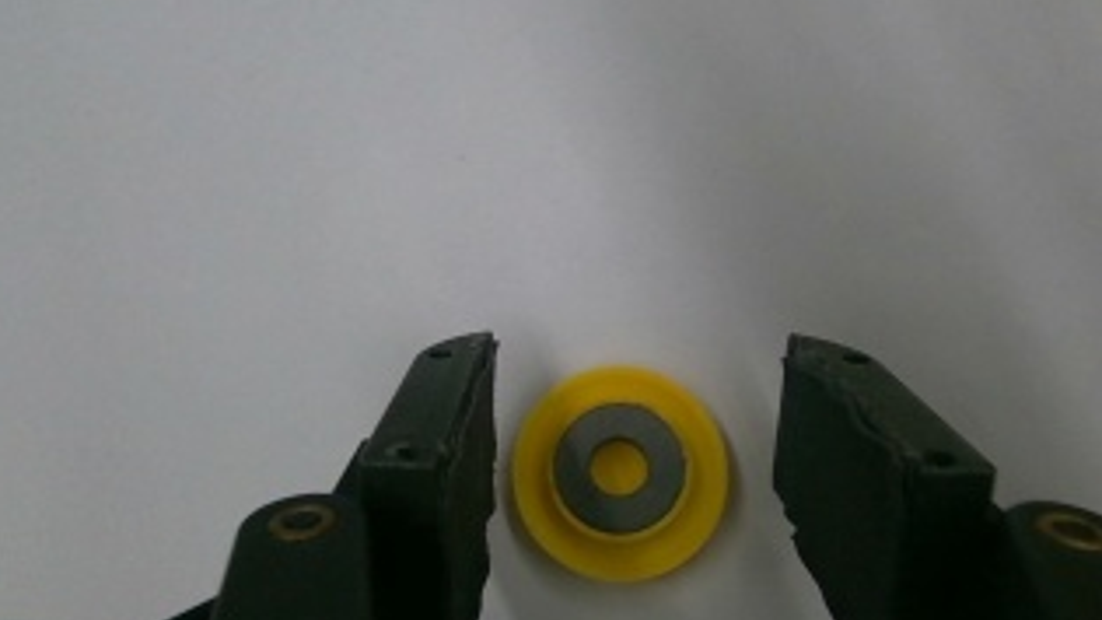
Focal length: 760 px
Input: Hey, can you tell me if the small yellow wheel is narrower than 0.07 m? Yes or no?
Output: Yes
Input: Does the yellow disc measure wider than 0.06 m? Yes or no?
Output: No
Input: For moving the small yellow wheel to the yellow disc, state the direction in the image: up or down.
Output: Down
